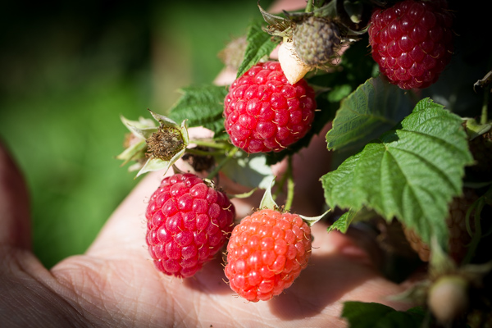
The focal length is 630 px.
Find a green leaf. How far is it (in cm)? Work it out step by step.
Pixel: (407, 172)
Opposite edges: (331, 207), (466, 139)
Size in the image = sqrt((466 - 331)^2 + (207 - 139)^2) = 151 px
Physical size: about 3.1 cm
Distance = focal length * physical size / size in the image = 630 * 3.1 / 151 = 12.9 cm
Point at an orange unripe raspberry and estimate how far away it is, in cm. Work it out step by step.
Pixel: (266, 253)
Opposite edges: (238, 293), (296, 214)
Size in the image = sqrt((296 - 238)^2 + (293 - 214)^2) = 98 px
Physical size: about 2.2 cm
Distance = focal length * physical size / size in the image = 630 * 2.2 / 98 = 14.1 cm
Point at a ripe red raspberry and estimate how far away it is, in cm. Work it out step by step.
Pixel: (186, 224)
Opposite edges: (173, 275), (199, 178)
Size in the image = sqrt((199 - 173)^2 + (275 - 178)^2) = 100 px
Physical size: about 2.4 cm
Distance = focal length * physical size / size in the image = 630 * 2.4 / 100 = 15.1 cm
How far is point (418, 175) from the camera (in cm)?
12.9
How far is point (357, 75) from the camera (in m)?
0.164
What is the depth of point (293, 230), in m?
0.145
